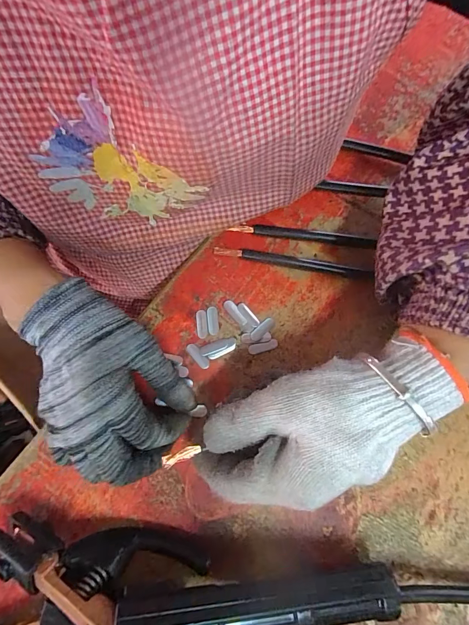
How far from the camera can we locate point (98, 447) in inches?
8.16

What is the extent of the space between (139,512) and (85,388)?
0.341 ft

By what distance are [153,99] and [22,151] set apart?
89mm

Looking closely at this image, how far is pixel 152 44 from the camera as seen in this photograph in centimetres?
14.0

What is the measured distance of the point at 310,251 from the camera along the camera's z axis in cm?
28.9

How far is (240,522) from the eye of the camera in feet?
0.780

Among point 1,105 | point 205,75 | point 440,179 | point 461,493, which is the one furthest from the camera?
point 461,493

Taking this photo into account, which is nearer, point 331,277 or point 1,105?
point 1,105

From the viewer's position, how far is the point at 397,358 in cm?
18.2

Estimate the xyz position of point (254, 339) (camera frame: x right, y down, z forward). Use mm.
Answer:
(15, 20, 270)

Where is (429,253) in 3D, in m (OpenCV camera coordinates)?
(0.098, -0.030, 0.177)

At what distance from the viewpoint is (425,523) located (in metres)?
0.234

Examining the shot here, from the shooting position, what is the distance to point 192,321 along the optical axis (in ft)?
0.905

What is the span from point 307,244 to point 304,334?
3.00 inches

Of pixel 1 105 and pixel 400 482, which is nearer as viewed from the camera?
pixel 1 105

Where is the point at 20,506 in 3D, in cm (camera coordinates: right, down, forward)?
(-14.8, 13.4, 24.4)

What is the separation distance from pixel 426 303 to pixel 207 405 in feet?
0.525

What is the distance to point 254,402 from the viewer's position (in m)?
0.202

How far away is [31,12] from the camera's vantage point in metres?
0.149

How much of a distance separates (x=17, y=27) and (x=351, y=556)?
34.0 centimetres

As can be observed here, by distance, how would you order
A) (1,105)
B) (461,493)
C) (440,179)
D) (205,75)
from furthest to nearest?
(461,493) → (440,179) → (1,105) → (205,75)

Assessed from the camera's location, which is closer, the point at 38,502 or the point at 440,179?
the point at 440,179

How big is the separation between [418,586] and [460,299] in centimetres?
18.7
